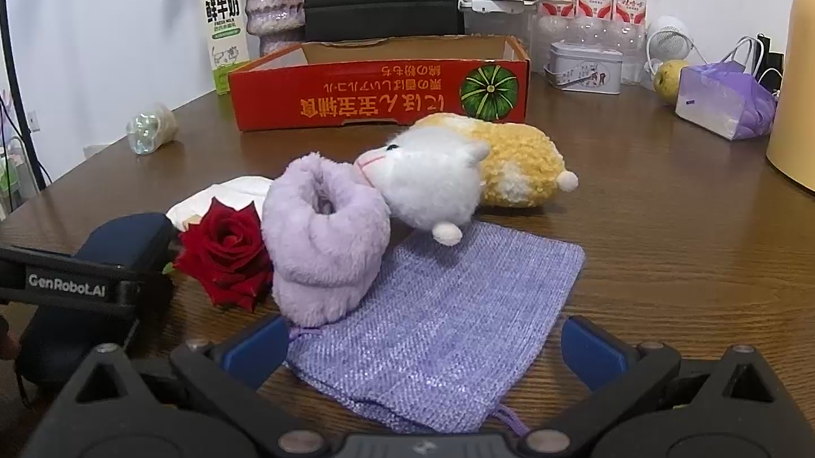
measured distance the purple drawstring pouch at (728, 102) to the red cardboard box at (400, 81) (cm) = 38.7
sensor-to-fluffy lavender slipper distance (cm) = 16.4
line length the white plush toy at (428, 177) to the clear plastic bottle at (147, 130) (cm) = 40.1
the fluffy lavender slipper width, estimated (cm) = 5.3
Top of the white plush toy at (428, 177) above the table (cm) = 6.8
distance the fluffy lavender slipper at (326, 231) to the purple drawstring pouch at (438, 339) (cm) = 6.5
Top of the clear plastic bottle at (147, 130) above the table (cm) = 4.8
